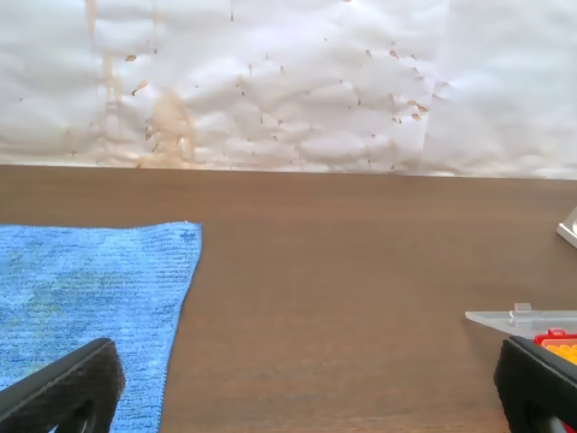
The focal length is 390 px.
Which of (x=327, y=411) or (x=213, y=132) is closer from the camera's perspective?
(x=327, y=411)

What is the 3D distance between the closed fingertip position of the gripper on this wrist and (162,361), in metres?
0.23

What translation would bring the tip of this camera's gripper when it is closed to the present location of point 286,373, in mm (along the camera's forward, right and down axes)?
(198, -4, 82)

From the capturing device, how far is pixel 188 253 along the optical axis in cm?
41.5

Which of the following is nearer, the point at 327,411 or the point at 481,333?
the point at 327,411

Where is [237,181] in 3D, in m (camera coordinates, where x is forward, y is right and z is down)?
(0.589, -0.076, -0.053)

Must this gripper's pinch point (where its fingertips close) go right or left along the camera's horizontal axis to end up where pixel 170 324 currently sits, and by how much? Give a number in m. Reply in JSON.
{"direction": "left", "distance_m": 0.101}

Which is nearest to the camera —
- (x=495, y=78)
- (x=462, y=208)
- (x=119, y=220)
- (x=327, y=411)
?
(x=327, y=411)

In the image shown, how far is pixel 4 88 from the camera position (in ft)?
1.79

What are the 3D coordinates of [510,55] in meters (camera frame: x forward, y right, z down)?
(0.573, 0.334, -0.241)

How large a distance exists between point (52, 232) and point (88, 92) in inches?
9.02

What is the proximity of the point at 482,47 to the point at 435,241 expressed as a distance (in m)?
0.32

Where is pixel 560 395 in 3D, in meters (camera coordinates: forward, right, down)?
(0.069, 0.050, 0.033)

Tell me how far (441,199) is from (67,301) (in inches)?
19.21

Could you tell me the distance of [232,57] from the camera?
0.55 metres

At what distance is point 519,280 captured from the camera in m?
0.41

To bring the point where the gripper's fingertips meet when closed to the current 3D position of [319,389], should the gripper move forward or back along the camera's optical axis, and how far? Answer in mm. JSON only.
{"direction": "forward", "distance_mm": 186}

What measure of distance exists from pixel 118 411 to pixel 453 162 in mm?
589

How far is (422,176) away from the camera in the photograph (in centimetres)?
64.1

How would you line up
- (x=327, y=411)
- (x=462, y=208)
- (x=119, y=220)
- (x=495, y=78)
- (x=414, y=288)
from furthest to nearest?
(x=495, y=78) → (x=462, y=208) → (x=119, y=220) → (x=414, y=288) → (x=327, y=411)

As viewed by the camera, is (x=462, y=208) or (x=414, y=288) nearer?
(x=414, y=288)

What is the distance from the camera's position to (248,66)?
557mm

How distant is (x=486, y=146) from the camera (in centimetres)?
63.5

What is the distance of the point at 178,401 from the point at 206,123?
419mm

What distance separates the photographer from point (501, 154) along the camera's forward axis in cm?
64.4

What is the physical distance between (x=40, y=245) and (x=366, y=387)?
0.36m

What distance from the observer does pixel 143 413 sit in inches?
10.10
